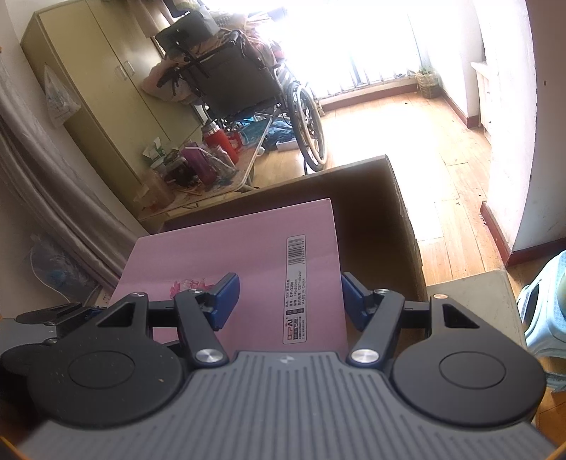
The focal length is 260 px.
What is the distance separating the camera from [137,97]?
1118mm

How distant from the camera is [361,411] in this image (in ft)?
0.13

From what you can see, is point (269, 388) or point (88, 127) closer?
point (269, 388)

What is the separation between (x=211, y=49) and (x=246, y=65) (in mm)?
181

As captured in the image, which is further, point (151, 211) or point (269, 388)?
point (151, 211)

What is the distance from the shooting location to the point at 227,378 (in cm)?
5.1

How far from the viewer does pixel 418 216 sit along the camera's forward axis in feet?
3.53

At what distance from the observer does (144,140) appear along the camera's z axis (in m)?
1.17

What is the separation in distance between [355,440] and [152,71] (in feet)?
5.12

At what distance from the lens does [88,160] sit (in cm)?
107.4

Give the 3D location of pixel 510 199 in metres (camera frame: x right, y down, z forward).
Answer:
(0.762, -0.086, 0.680)

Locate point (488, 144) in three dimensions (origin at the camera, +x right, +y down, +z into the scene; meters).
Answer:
(1.151, -0.457, 1.168)

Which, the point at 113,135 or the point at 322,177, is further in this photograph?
the point at 113,135

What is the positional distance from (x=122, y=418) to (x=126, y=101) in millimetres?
1466

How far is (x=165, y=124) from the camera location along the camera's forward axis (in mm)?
1290

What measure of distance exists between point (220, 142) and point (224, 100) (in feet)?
1.72

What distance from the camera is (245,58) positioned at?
1.02 metres

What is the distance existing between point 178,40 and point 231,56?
26.6cm

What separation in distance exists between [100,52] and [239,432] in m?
1.57

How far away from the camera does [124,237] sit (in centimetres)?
104.0

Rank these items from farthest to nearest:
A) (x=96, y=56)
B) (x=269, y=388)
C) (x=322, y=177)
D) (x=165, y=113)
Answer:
(x=165, y=113)
(x=96, y=56)
(x=322, y=177)
(x=269, y=388)

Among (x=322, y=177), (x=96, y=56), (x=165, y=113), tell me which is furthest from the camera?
(x=165, y=113)

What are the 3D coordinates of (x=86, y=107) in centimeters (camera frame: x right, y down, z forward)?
(-94.8, -54.4, 87.4)
